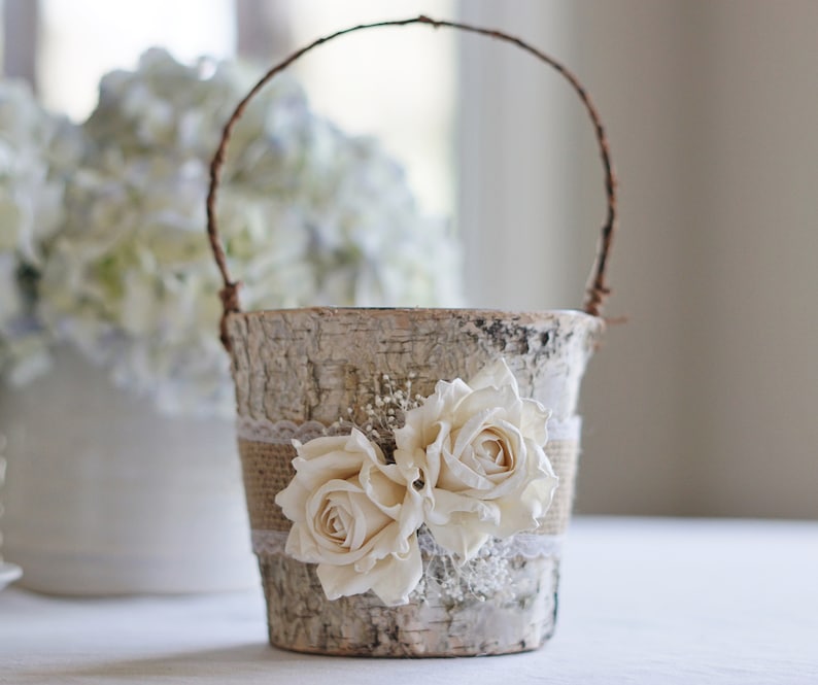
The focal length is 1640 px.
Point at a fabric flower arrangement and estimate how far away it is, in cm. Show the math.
Pixel: (423, 485)
Edge pixels: (287, 553), (547, 419)
Size in the image = √((547 - 287)² + (553 - 419)²) = 292 px
Actual size ≈ 10.7 cm
Depth = focal length × actual size / size in the image = 1640 × 10.7 / 292 = 60.1 cm
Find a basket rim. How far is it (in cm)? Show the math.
Pixel: (425, 311)
Edge pixels: (228, 314), (605, 320)
Size in the image = √((605 - 228)² + (320 - 314)²) = 377 px
Actual size ≈ 14.4 cm
Depth = focal length × actual size / size in the image = 1640 × 14.4 / 377 = 62.6 cm
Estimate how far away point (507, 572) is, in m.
0.637
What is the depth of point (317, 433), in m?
0.630
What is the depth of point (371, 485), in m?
0.601
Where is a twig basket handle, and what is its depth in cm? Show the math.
Pixel: (590, 108)
Edge pixels: (210, 170), (609, 158)
Size in the image = √((609 - 210)² + (170 - 158)²) = 399 px
Actual size ≈ 17.3 cm
Depth = focal length × actual size / size in the image = 1640 × 17.3 / 399 = 71.1 cm
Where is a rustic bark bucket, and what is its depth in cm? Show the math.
Pixel: (387, 387)
Edge pixels: (398, 655), (423, 16)
Size in the image = √((423 - 398)² + (655 - 16)²) = 639 px
Actual size ≈ 24.6 cm
Depth = focal length × actual size / size in the image = 1640 × 24.6 / 639 = 63.1 cm
